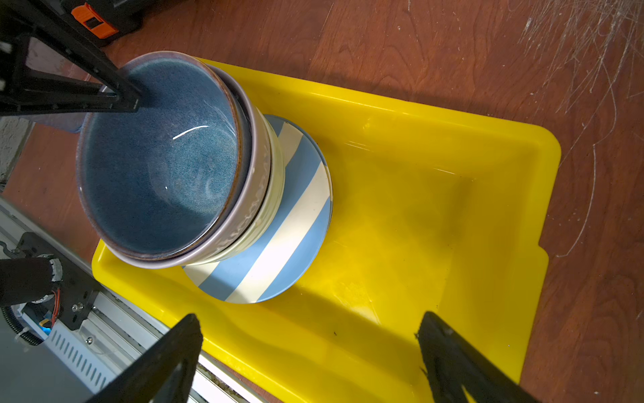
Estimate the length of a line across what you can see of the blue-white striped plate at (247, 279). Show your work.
Actual size ≈ 18.7 cm
Edge pixels: (228, 301), (314, 142)
Apparent size = √((314 - 228)² + (301 - 142)²) = 181 px
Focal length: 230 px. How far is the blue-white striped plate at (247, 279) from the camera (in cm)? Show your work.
Distance = focal length × actual size / apparent size = 230 × 18.7 / 181 = 23.8 cm
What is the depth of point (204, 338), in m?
0.20
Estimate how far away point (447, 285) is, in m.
0.23
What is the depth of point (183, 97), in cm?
18.7
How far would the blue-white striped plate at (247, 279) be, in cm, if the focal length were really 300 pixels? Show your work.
Distance = focal length × actual size / apparent size = 300 × 18.7 / 181 = 31.0 cm
